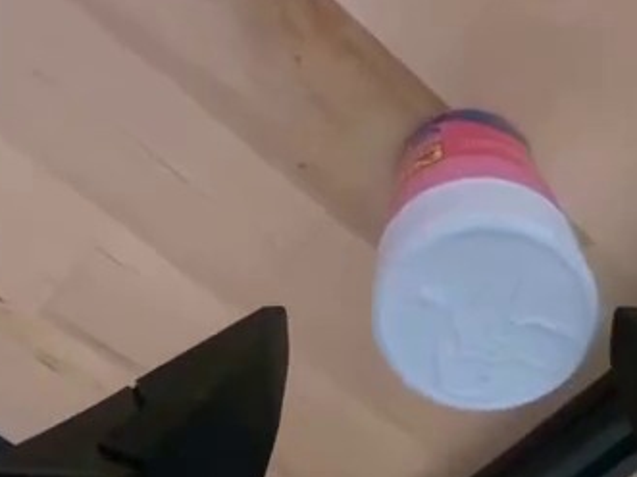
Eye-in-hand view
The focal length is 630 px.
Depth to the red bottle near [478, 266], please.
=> 3.8 inches
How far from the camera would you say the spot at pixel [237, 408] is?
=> 3.3 inches
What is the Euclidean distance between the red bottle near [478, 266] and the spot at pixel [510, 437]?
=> 5.1 inches
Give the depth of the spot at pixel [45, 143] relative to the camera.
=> 7.4 inches
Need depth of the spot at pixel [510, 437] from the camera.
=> 8.0 inches
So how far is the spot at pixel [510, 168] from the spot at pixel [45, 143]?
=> 5.4 inches
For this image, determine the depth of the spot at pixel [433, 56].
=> 6.2 inches
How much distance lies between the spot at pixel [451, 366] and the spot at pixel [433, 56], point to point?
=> 3.5 inches
